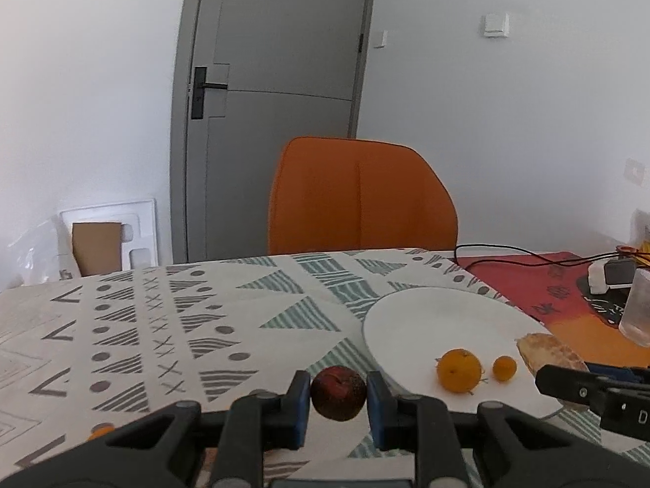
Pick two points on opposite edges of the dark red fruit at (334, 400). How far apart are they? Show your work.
True size ≈ 2.1 cm
Endpoints: (329, 419), (346, 367)
Size in the image = √((346 - 329)² + (419 - 367)²) = 55 px
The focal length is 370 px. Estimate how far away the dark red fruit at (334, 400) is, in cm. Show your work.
Depth = focal length × true size / size in the image = 370 × 2.1 / 55 = 14.1 cm
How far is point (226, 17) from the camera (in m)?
1.191
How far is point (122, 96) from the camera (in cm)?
117.0
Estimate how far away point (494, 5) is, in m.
0.840
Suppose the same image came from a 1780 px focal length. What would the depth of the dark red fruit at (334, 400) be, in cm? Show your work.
Depth = focal length × true size / size in the image = 1780 × 2.1 / 55 = 68.0 cm
